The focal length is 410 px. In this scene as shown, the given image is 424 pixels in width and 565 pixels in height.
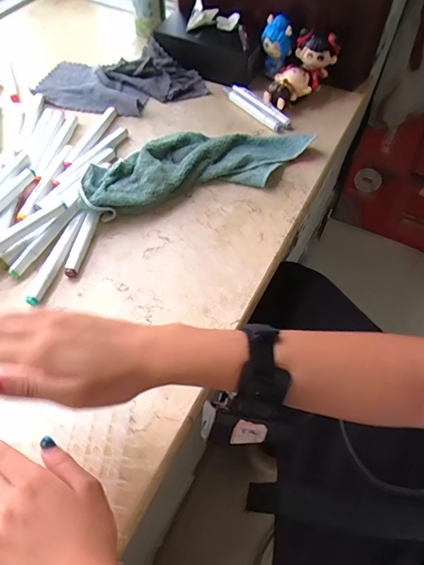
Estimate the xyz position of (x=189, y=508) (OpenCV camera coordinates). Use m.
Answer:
(-0.042, 0.427, 0.781)

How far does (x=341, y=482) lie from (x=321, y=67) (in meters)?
0.634

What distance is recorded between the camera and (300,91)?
0.685 metres

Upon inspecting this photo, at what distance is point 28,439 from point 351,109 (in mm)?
698

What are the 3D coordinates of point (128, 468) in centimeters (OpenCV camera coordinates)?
(-7.6, 17.0, 37.7)

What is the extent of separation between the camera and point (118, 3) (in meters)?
0.943

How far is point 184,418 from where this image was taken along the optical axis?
1.341 feet

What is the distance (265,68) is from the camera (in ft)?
2.448

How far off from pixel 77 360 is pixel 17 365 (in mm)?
43

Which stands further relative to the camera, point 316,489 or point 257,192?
point 257,192

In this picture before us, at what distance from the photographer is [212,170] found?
1.945 ft

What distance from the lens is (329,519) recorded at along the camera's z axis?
1.326 feet

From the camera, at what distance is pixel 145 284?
49.6 centimetres

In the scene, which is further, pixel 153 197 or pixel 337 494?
pixel 153 197

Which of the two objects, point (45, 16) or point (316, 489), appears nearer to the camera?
point (316, 489)

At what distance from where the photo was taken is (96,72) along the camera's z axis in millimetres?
733

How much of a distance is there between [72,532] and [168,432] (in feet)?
0.439

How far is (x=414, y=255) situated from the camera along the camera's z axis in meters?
1.318

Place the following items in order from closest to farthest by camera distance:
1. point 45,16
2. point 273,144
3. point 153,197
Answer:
1. point 153,197
2. point 273,144
3. point 45,16

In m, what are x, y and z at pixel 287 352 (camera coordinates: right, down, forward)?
(0.056, 0.053, 0.309)

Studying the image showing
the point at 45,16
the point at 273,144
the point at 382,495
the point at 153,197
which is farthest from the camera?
the point at 45,16

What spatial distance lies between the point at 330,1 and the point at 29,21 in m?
0.631

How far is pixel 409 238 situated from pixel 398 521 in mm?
1072
